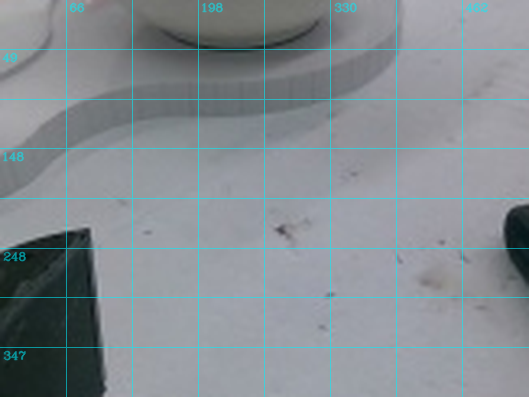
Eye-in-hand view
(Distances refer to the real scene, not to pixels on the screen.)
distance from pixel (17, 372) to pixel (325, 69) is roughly 239 mm
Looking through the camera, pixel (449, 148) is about 274 mm away.
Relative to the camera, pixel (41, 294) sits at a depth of 87 mm.
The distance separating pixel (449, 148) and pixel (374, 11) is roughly 104 mm.
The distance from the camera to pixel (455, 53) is 341 mm.
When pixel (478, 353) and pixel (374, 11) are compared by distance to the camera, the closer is pixel (478, 353).
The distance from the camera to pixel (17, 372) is 79 mm.
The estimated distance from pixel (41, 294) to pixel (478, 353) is 140 mm.
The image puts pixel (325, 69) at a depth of 300 mm.
